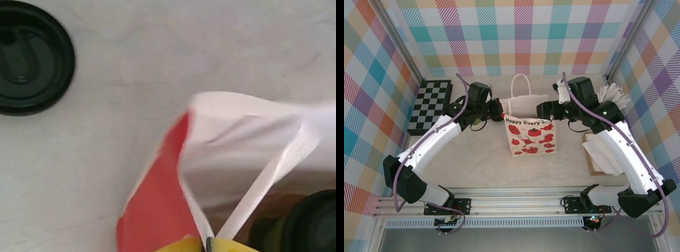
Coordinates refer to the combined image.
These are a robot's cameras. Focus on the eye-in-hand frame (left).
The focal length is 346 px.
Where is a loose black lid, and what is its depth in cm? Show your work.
Location: (11, 56)
Opposite edges: (10, 0), (10, 114)
Apparent span = 114 − 0 = 114 px
Actual span ≈ 8.9 cm
Distance = focal length × actual span ÷ apparent span = 346 × 8.9 ÷ 114 = 27.0 cm
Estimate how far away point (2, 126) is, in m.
0.285
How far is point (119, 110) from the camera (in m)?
0.341
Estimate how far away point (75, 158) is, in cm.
31.1
